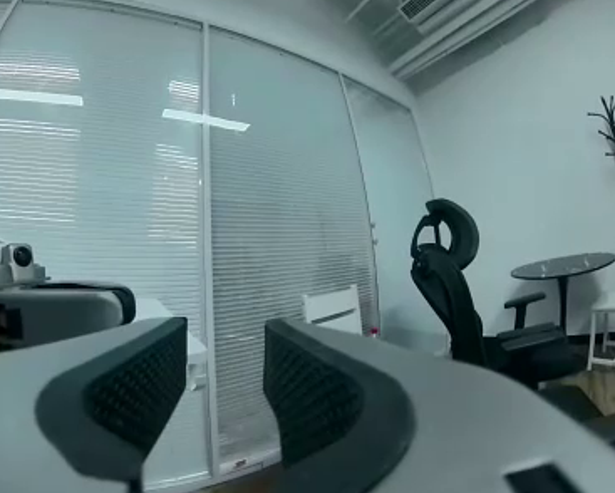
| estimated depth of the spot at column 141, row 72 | 81 cm |
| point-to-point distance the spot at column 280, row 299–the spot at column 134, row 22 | 163 cm |
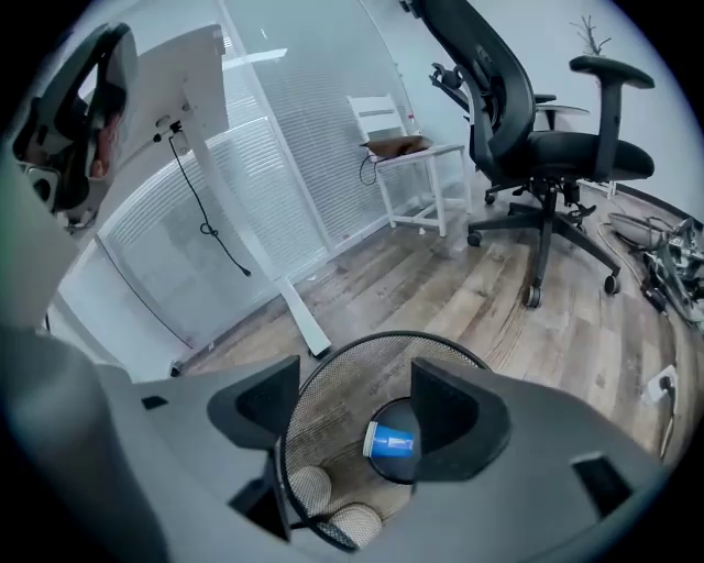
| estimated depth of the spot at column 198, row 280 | 67 cm |
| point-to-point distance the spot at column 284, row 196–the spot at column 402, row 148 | 62 cm |
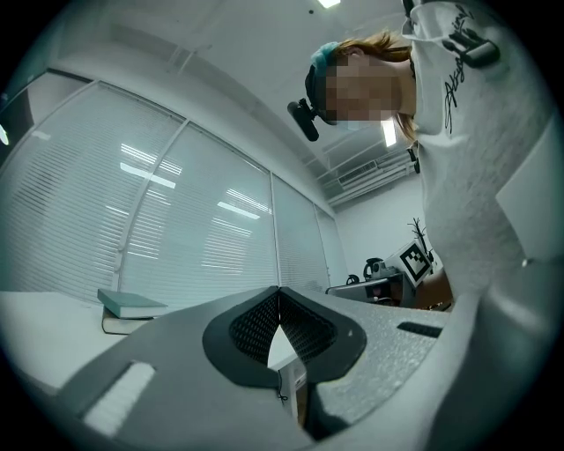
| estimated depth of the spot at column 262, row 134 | 191 cm |
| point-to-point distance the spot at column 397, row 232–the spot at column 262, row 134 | 327 cm |
